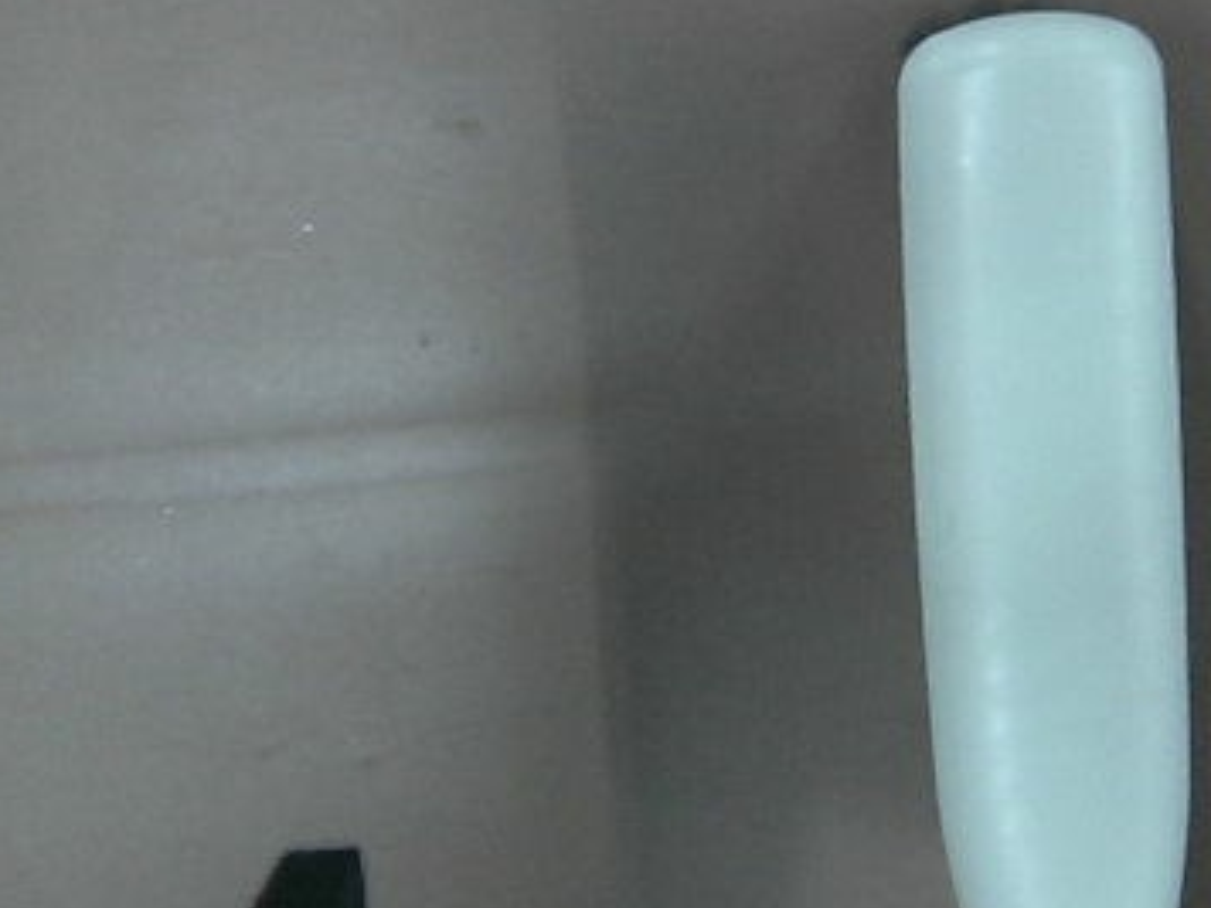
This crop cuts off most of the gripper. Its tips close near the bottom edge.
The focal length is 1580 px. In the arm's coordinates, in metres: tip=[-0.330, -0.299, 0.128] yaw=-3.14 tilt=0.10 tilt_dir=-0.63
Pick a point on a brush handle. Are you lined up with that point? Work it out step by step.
Brush handle: at (1032, 113)
Where the gripper would land: (864, 584)
Offset right in the image: about 0.025 m
Offset up in the image: about 0.082 m
Image right, in the arm's axes = (cos(yaw), sin(yaw)) = (cos(-3.14), sin(-3.14)) = (-1.000, -0.002)
Image up, in the arm's axes = (-sin(yaw), cos(yaw)) = (0.002, -1.000)
Move = offset right * image right + offset up * image up = 0.025 * (-1.000, -0.002) + 0.082 * (0.002, -1.000) = (-0.025, -0.082) m
Target = tip + move = (-0.330, -0.299) + (-0.025, -0.082) = (-0.355, -0.381) m
Distance to move = sqrt((-0.025)^2 + (-0.082)^2) = 0.086 m
Lined up (within 0.02 m)? 0.086 >= 0.02, so no
